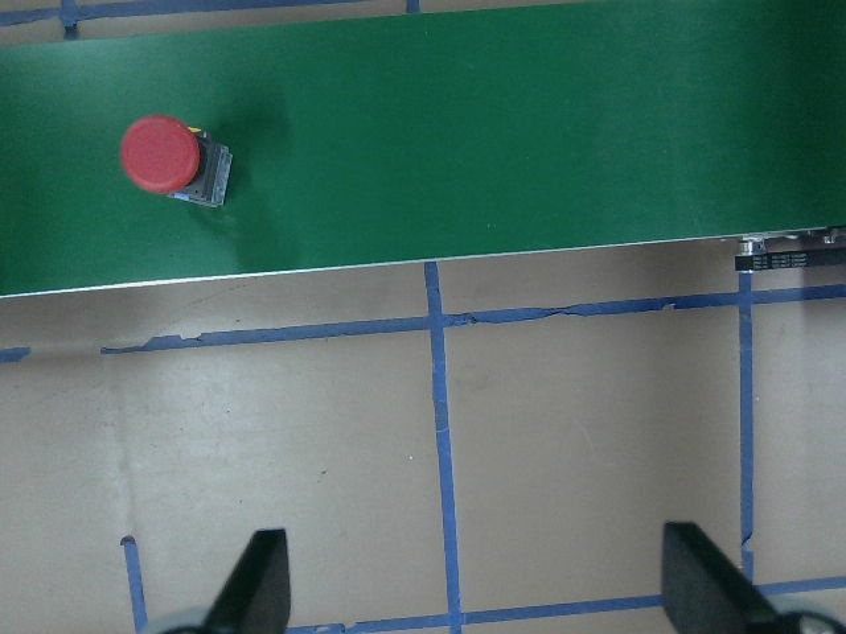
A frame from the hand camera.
Question: What offset, measured in the gripper's frame, separates the fingertips from the red button at (163,155)?
Answer: Left 5.7in; up 4.8in; forward 6.5in.

